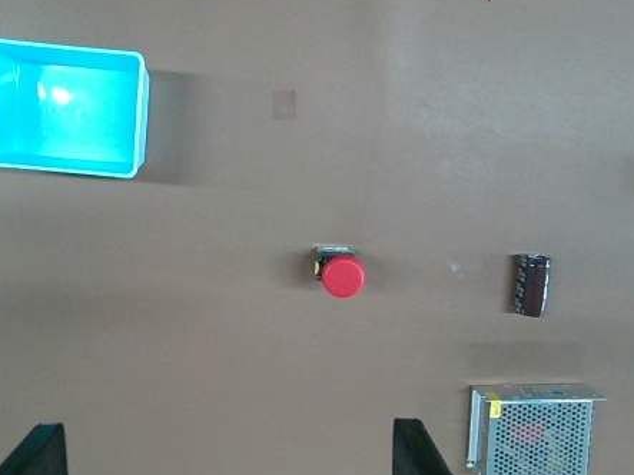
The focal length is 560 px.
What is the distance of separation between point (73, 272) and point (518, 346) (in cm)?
48.1

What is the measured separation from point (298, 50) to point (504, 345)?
1.254 ft

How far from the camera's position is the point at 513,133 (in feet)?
1.925

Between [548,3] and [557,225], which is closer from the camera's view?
[548,3]

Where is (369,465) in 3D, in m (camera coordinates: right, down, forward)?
(0.057, 0.253, 0.626)

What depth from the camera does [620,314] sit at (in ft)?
2.080

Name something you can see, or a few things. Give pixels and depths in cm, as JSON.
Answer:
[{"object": "red button", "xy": [339, 275], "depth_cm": 51.0}, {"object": "blue bin", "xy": [59, 108], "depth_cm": 52.4}, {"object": "dark cylinder", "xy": [534, 283], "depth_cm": 59.4}]

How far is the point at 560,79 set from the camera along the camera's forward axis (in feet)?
1.915

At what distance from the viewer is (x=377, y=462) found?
626 millimetres

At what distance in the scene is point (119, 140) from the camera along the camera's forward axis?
537mm

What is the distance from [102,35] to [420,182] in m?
0.350

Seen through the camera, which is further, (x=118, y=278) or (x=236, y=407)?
(x=236, y=407)

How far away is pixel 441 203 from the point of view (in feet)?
1.933

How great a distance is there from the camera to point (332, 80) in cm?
55.4

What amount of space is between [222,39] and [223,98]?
0.057 m

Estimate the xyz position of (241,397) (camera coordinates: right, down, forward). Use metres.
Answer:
(-0.082, 0.171, 0.594)

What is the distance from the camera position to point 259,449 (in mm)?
607
